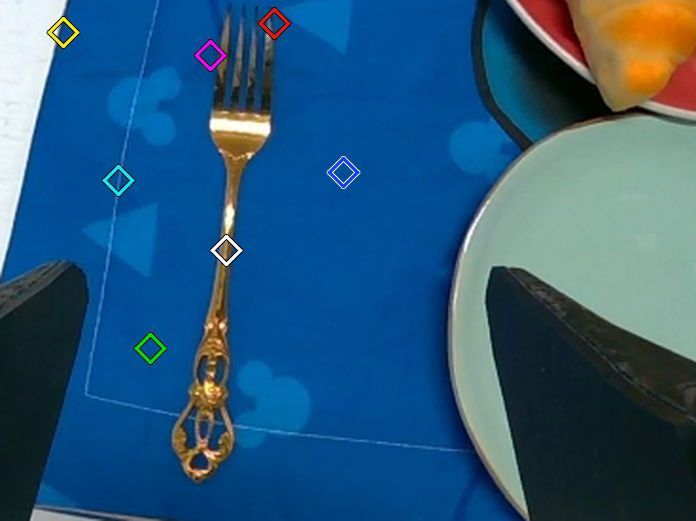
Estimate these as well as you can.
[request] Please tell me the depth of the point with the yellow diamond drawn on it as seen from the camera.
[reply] Approximately 32.9 cm.
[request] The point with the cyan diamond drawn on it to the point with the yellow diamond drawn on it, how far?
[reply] About 7.6 cm apart.
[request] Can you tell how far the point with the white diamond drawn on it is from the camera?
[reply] It's roughly 32.5 cm from the lens.
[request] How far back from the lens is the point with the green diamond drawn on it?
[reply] Approximately 31.8 cm.
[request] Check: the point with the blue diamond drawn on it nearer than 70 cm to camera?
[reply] Yep
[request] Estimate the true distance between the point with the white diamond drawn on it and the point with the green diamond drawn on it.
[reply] They're about 5.3 cm apart.
